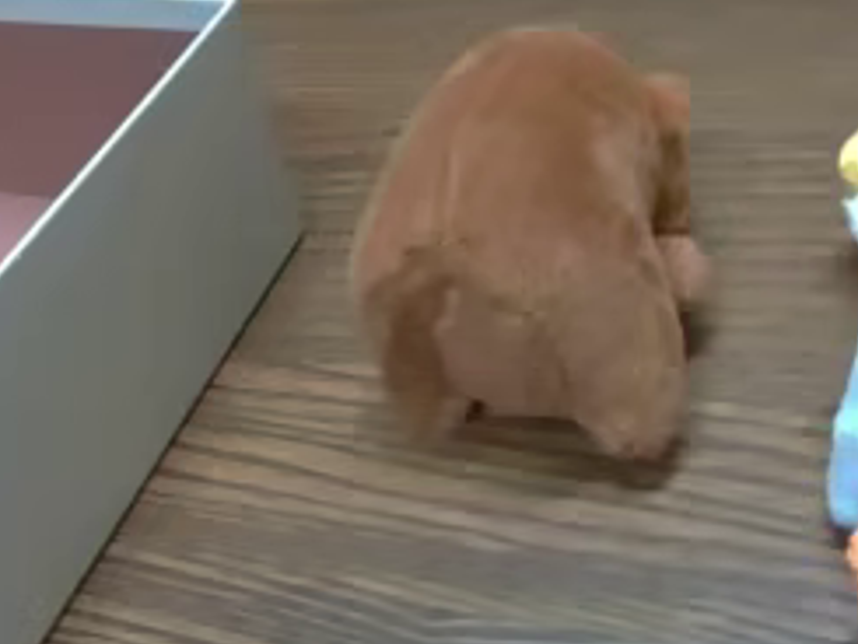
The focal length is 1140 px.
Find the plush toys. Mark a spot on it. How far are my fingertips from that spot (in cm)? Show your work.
Where the fingertips would meet: at (341, 626), depth ≈ 9.5 cm
Plush toys: at (541, 278), depth ≈ 25.6 cm
Forward = object depth - fingertip depth = 25.6 - 9.5 = 16.1 cm
Right of the fingertips ≈ 4.5 cm
Down from the fingertips ≈ -1.9 cm
Distance = sqrt(forward^2 + right^2 + down^2) = sqrt(16.1^2 + 4.5^2 + (-1.9)^2) = 16.8 cm
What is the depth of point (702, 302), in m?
0.33
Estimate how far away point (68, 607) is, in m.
0.29
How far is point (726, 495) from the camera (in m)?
0.28
